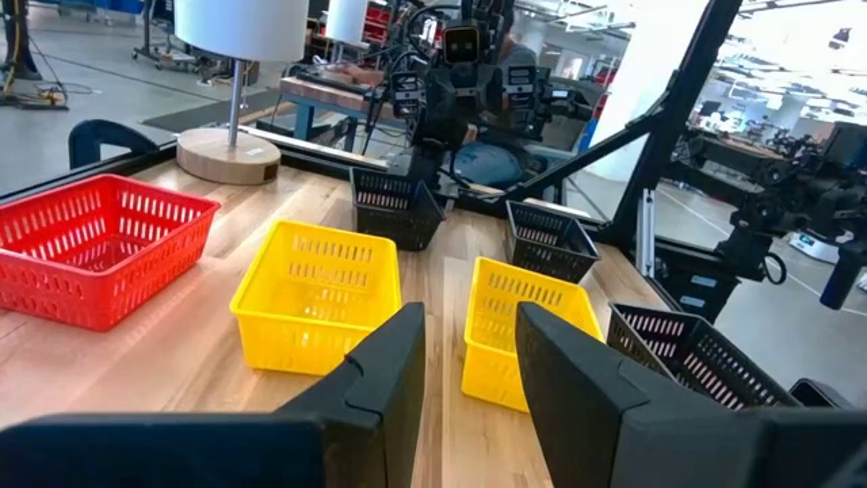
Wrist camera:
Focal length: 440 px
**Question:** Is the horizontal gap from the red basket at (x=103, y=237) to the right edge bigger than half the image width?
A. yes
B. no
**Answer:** A

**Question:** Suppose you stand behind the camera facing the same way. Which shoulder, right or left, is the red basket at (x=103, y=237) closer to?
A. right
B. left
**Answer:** B

